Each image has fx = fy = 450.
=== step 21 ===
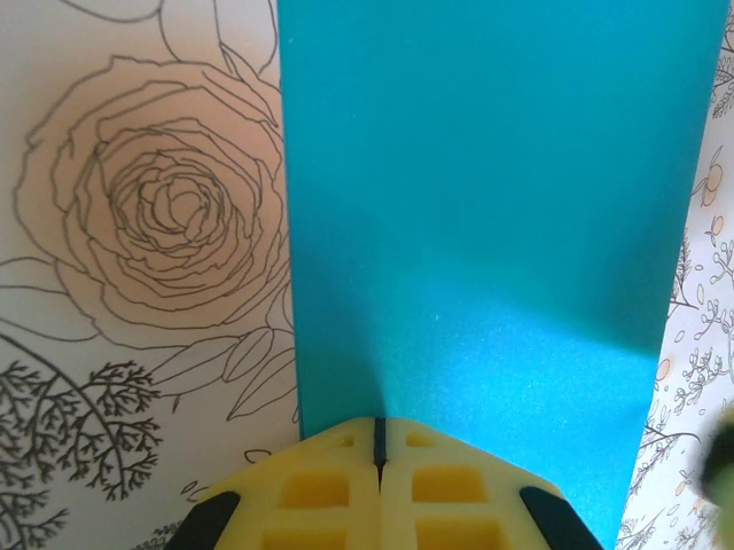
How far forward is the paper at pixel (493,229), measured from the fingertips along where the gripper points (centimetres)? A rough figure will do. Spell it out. two centimetres
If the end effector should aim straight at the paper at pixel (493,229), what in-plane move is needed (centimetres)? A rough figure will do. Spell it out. right: two centimetres, up: four centimetres
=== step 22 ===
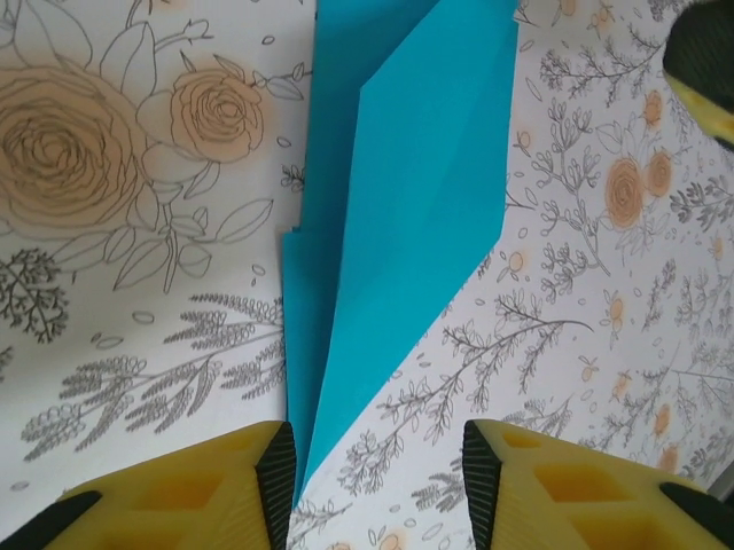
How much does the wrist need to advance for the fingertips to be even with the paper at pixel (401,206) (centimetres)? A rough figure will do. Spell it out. eight centimetres
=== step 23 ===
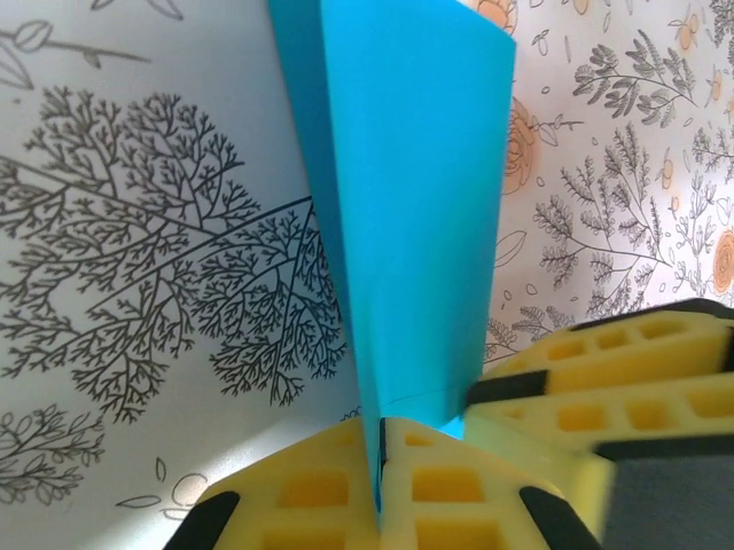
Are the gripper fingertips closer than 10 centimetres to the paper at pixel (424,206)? yes
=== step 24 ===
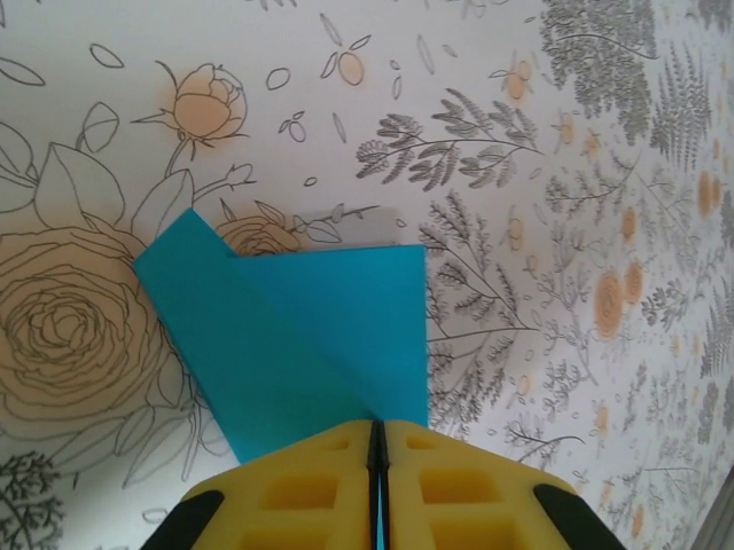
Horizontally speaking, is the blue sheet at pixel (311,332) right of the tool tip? no
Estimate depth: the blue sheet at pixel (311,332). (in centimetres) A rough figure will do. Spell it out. twelve centimetres
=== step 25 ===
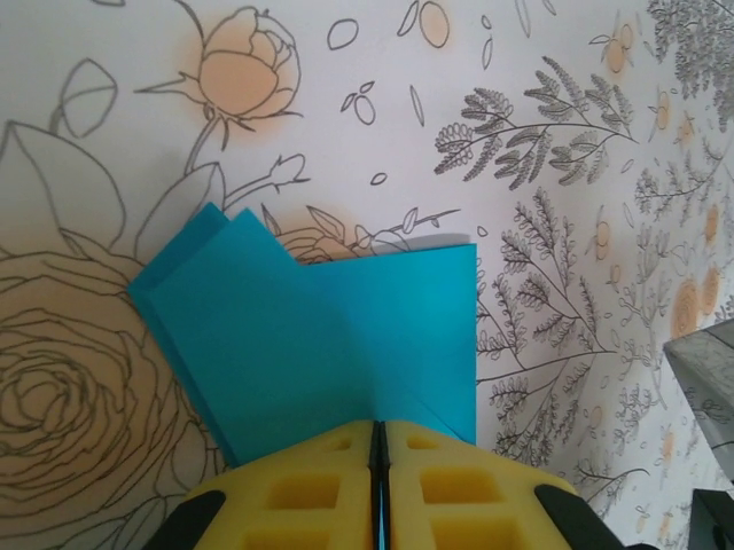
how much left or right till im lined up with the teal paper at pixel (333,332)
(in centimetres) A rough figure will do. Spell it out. left: one centimetre
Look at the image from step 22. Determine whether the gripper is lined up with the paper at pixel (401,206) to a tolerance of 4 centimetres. yes
